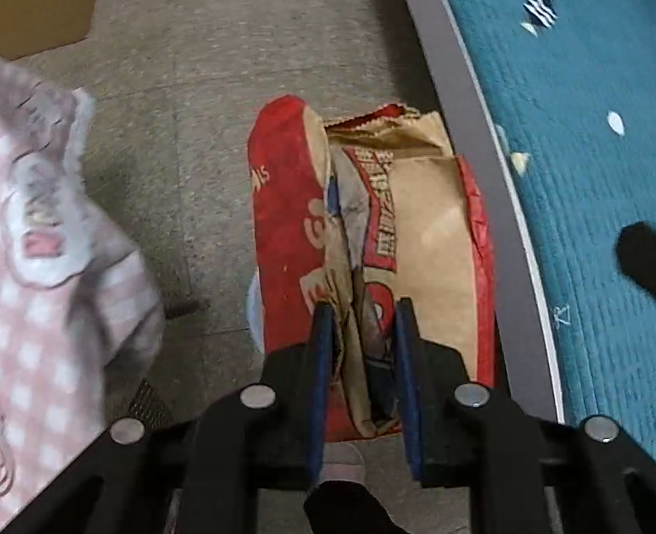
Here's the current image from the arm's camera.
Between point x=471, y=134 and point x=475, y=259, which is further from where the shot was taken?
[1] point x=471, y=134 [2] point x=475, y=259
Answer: 1
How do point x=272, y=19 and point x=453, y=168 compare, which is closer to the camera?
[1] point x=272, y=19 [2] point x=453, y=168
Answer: 2
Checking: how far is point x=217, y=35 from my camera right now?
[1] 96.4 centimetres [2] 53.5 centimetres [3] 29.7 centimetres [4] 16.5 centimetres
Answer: 1
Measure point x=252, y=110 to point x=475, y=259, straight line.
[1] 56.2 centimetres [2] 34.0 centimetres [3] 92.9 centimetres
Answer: 3
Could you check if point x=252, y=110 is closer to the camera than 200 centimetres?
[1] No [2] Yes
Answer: 2
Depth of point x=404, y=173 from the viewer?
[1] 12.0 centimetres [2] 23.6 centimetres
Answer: 1
